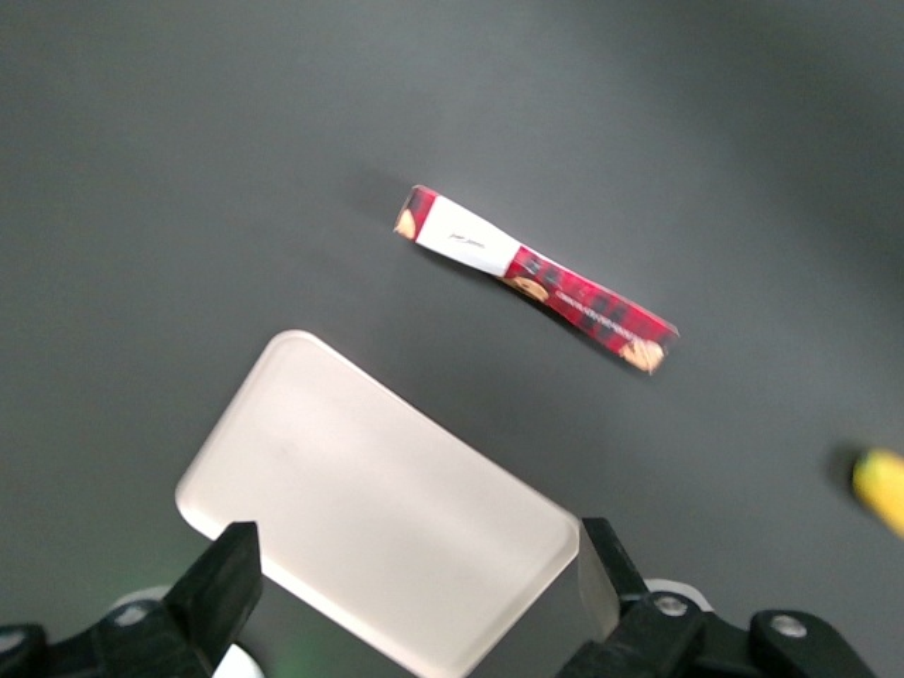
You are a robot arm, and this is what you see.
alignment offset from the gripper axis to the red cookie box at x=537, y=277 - right by 0.088 m, up by 0.058 m
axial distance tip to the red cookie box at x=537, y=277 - 0.351 m
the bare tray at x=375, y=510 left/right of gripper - left
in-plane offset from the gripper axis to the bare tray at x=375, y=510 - left by 0.072 m, down by 0.191 m
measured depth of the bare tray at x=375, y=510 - 0.584 m
